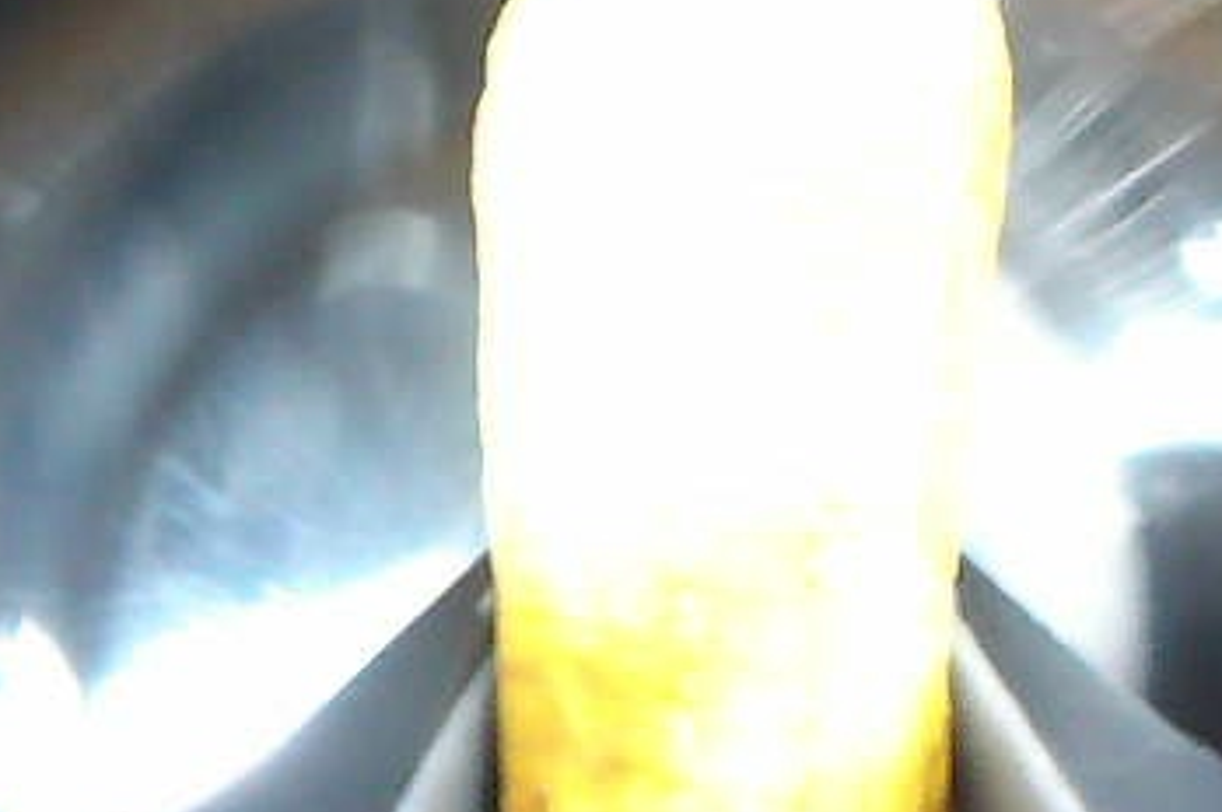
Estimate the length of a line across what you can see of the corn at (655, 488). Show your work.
True size ≈ 3.1 cm
Edge pixels: (484, 488), (954, 488)
Size in pixels = 954 - 484 = 470 px
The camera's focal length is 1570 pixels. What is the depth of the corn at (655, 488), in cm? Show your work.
Distance from the camera = focal length · true size / size in pixels = 1570 · 3.1 / 470 = 10.4 cm
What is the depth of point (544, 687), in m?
0.099
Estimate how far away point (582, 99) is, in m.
0.095
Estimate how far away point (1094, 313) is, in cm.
23.0
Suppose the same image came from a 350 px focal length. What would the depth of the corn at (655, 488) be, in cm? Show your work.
Distance from the camera = focal length · true size / size in pixels = 350 · 3.1 / 470 = 2.3 cm
